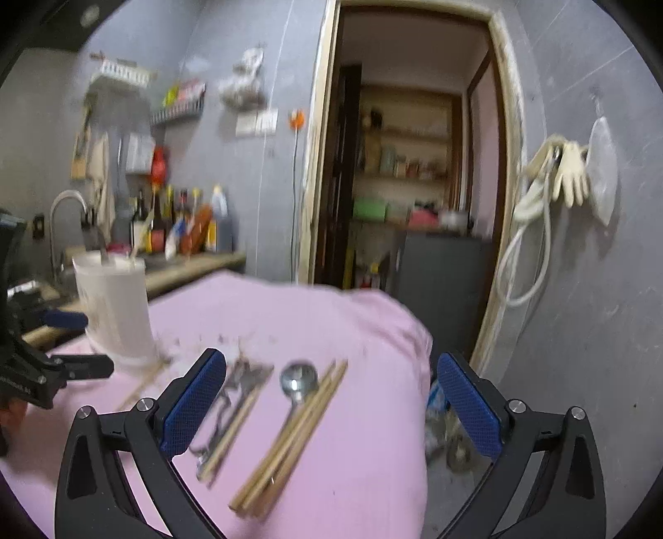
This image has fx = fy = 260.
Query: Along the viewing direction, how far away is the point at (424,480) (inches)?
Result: approx. 6.1 inches
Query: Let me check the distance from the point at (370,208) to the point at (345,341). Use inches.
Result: approx. 67.0 inches
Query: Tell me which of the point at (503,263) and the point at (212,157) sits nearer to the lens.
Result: the point at (503,263)
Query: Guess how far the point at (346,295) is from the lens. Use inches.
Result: approx. 20.5 inches
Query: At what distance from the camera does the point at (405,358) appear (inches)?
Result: approx. 13.2 inches
